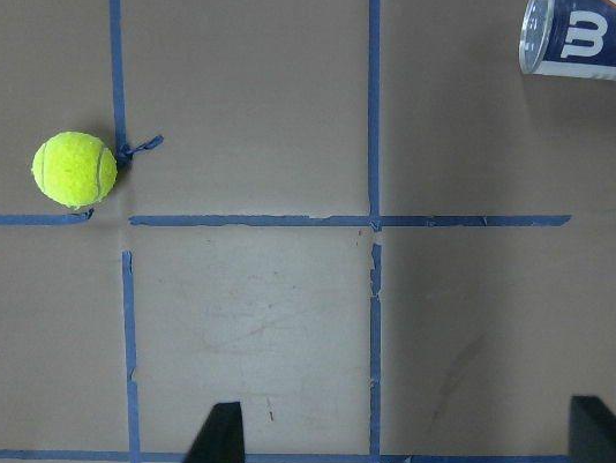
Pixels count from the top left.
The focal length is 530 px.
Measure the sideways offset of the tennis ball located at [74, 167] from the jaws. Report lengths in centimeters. left 25.8 centimeters
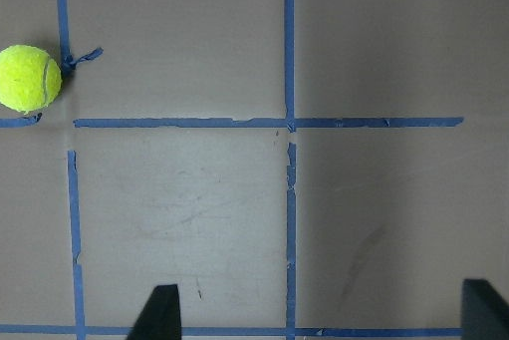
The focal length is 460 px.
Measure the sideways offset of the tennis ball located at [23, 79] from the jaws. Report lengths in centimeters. left 26.2 centimeters
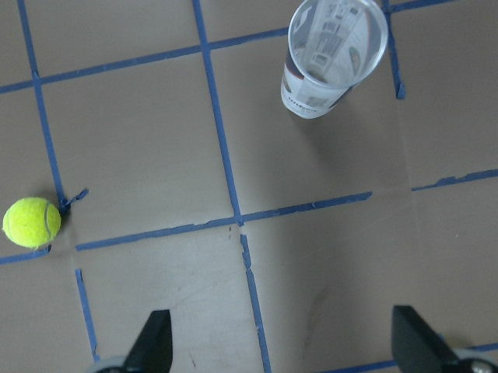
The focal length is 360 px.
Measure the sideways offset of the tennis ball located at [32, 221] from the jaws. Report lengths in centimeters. left 29.2 centimeters
